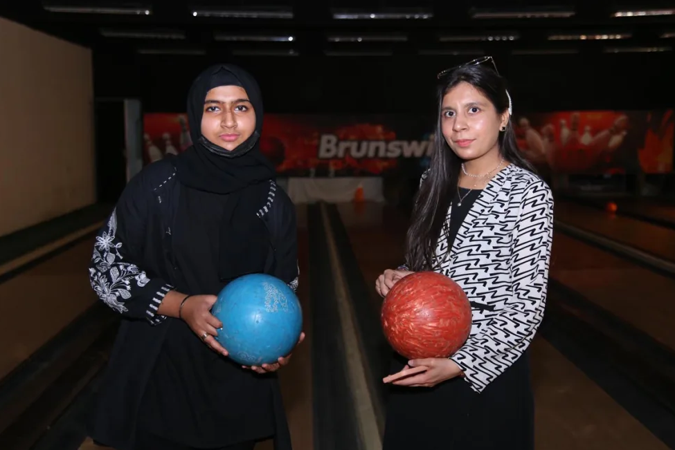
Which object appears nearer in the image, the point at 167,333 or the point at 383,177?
the point at 167,333

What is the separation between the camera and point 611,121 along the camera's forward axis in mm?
11015

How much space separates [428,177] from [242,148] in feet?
1.50

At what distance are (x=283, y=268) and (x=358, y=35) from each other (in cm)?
845

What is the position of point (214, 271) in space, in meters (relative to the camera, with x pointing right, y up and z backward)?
(-0.27, -0.10, -1.44)

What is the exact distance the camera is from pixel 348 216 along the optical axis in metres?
9.12

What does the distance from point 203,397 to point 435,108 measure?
85 cm

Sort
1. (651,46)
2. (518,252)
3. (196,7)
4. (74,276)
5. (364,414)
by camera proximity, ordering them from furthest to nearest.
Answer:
(651,46) → (196,7) → (74,276) → (364,414) → (518,252)

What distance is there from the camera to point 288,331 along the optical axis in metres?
1.41

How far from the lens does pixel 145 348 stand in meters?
1.43

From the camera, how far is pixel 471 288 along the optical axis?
1.37 metres

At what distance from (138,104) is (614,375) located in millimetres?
8962

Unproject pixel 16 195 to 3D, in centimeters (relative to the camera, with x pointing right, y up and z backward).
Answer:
(-363, 34, -739)

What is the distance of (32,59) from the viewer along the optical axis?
7838mm

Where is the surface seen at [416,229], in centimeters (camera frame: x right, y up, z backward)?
(19, -1, -155)

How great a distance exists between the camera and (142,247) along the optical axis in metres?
1.43

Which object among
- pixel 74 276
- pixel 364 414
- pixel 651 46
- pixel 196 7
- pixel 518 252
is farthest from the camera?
pixel 651 46

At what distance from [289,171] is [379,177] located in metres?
1.51

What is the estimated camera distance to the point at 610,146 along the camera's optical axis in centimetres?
1104

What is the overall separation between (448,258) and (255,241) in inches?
17.0

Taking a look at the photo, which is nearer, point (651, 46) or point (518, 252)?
point (518, 252)

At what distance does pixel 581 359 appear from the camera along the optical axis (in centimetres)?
365

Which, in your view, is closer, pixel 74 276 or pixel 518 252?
pixel 518 252
